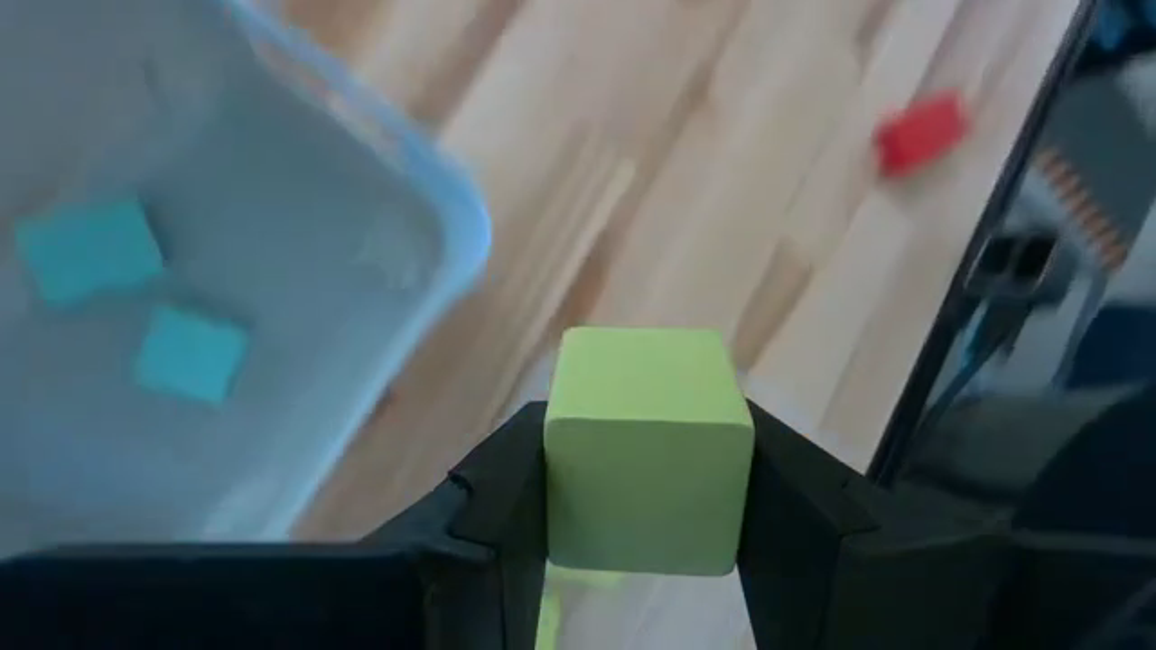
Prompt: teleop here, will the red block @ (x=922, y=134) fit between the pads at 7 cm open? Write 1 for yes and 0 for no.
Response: 1

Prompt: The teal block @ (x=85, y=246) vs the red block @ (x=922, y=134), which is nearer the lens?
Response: teal block

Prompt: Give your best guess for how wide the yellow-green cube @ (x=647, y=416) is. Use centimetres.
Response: 2.9

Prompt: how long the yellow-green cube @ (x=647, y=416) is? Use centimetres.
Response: 4.2

